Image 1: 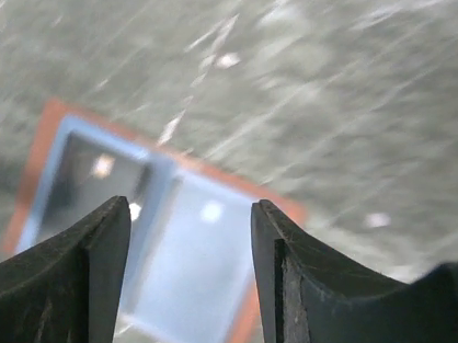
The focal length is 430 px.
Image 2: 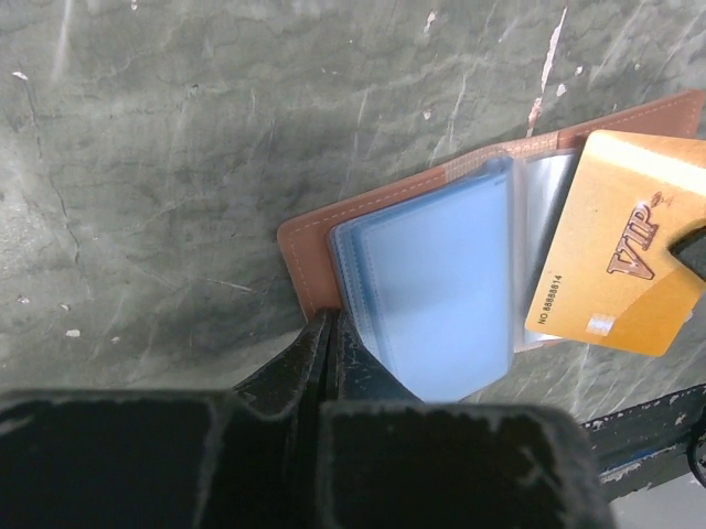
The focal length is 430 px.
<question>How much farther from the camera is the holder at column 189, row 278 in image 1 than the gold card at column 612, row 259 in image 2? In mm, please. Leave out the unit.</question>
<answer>76</answer>
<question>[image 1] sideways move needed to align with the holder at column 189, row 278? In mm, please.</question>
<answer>6 to the left</answer>
